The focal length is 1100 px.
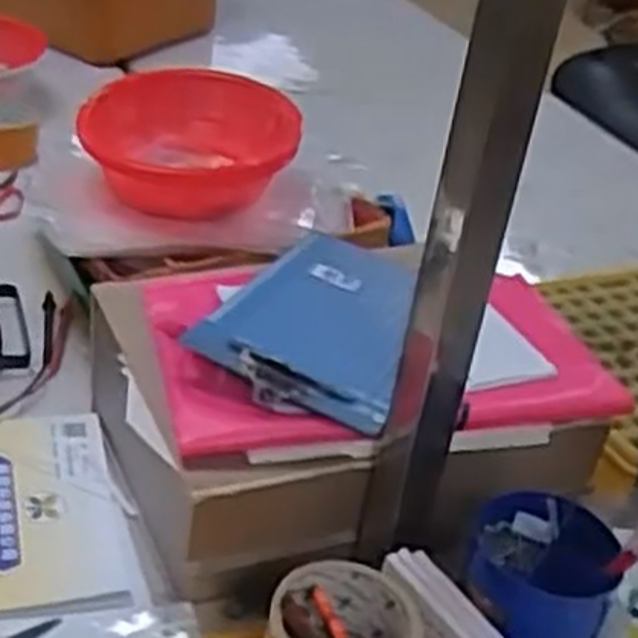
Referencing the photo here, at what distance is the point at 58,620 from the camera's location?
731 millimetres

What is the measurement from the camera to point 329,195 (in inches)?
43.99

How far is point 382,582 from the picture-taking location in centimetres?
66.6

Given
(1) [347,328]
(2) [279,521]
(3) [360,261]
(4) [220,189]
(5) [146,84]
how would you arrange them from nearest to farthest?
(2) [279,521], (1) [347,328], (3) [360,261], (4) [220,189], (5) [146,84]

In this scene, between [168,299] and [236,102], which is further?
[236,102]

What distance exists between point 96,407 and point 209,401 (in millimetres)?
218

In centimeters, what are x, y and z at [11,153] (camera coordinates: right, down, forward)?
(-36.9, -20.0, 128.7)

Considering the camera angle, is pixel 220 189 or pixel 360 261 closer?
pixel 360 261

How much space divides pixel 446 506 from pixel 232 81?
1.650 ft

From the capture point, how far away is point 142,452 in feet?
2.981

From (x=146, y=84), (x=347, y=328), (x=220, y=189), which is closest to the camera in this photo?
(x=347, y=328)

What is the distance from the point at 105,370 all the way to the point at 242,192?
8.44 inches

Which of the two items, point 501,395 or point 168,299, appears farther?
point 168,299

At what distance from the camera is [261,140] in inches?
44.77

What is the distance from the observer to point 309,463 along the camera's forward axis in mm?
721

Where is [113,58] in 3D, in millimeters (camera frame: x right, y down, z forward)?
(-337, -428, 1772)

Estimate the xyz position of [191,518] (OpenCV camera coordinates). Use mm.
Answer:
(-81, 125, 692)

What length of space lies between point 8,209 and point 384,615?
0.771 metres

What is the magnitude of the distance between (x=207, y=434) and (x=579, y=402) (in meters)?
0.252

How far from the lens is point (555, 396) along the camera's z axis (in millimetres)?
765

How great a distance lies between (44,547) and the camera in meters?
0.797

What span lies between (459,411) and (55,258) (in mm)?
534

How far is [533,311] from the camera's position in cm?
87.4
